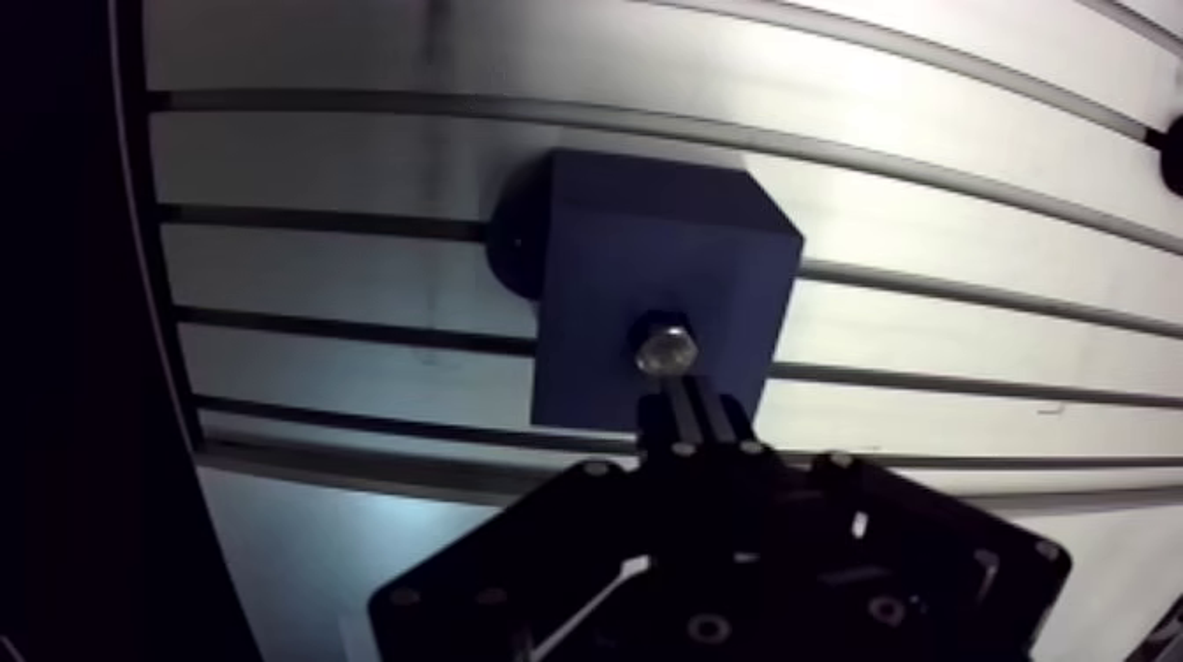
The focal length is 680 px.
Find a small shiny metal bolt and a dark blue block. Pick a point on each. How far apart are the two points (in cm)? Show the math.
Small shiny metal bolt: at (668, 353), depth ~ 19.7 cm
Dark blue block: at (675, 240), depth ~ 18.8 cm
Difference across the image ~ 3.2 cm
Depth difference = 19.7 - 18.8 = 0.9 cm
Distance = sqrt(difference across the image**2 + depth difference**2) = sqrt(3.2**2 + 0.9**2) = 3.3 cm
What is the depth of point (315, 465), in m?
0.316
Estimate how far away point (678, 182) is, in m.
0.221
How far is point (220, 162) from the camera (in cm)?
24.4
